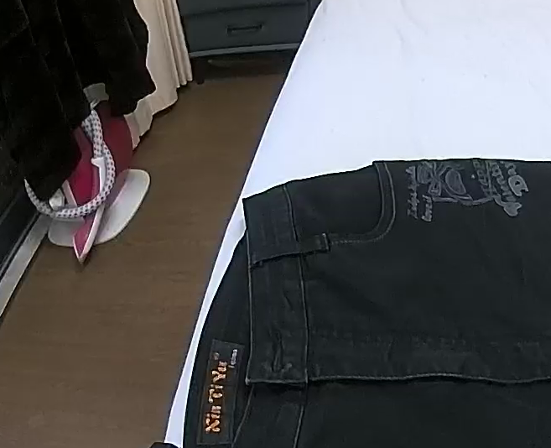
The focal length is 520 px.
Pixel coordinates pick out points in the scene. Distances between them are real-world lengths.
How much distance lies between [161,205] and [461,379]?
1.421 m

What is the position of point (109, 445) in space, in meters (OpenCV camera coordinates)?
(-0.385, 0.455, 1.038)

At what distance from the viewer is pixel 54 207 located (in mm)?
1431

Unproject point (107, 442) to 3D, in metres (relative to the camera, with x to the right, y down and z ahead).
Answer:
(-0.390, 0.451, 1.042)

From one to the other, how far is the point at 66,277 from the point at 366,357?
1344mm

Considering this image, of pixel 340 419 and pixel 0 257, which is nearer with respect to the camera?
pixel 340 419

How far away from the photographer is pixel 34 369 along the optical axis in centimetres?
123.3

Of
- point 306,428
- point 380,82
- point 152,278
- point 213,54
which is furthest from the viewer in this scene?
point 213,54

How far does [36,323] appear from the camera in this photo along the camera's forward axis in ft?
4.448

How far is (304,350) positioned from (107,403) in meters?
0.959

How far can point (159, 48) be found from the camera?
1.946m

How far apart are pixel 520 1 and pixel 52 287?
54.89 inches

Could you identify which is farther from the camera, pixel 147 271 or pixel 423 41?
pixel 147 271

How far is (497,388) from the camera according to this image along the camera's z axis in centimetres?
27.6

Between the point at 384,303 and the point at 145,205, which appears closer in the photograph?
the point at 384,303

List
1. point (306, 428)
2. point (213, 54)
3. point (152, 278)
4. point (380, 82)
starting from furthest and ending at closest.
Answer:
point (213, 54) → point (152, 278) → point (380, 82) → point (306, 428)

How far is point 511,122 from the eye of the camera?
54.9cm

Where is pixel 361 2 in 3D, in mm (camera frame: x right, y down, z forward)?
(142, -431, 942)

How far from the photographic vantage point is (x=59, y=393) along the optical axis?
116.3 cm

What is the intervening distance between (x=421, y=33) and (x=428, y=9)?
0.450 feet

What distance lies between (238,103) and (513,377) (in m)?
1.854

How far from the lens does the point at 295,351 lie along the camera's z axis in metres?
0.315

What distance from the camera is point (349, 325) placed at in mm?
323
